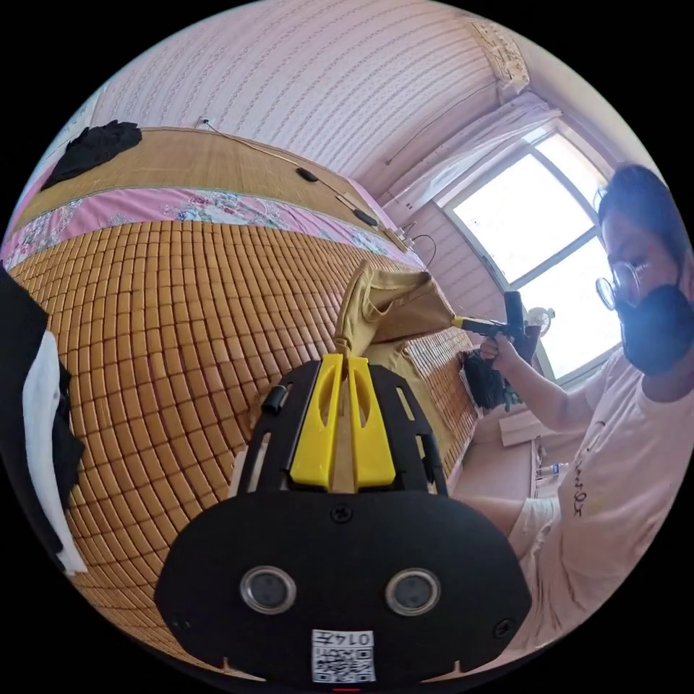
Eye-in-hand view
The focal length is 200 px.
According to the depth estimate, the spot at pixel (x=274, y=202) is 25 inches from the camera.
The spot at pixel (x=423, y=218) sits 76 inches from the camera.
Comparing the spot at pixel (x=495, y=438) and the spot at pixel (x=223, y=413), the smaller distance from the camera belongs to the spot at pixel (x=223, y=413).
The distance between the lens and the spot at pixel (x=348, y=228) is 36 inches.
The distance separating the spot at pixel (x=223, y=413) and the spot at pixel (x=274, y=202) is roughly 31 inches.
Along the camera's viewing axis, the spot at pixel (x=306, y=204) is 30 inches out.
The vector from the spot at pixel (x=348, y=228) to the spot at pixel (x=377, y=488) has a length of 43 inches.
